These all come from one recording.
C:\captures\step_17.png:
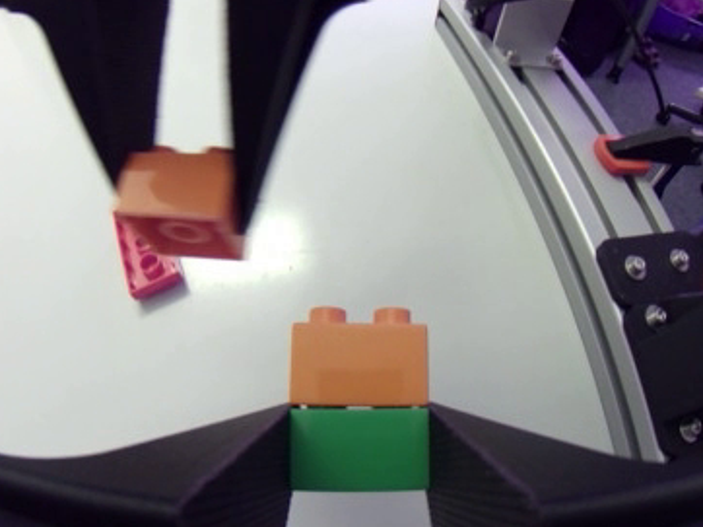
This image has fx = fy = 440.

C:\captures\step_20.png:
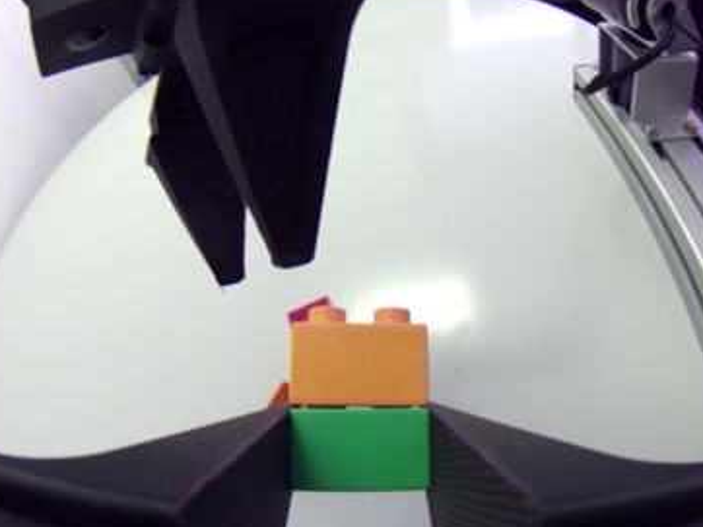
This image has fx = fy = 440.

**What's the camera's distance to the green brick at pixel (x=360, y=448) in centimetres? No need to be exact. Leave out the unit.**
10

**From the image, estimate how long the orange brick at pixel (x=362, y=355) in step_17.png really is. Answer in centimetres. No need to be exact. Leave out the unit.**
3

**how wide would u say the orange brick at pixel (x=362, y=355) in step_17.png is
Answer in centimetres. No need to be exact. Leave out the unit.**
2

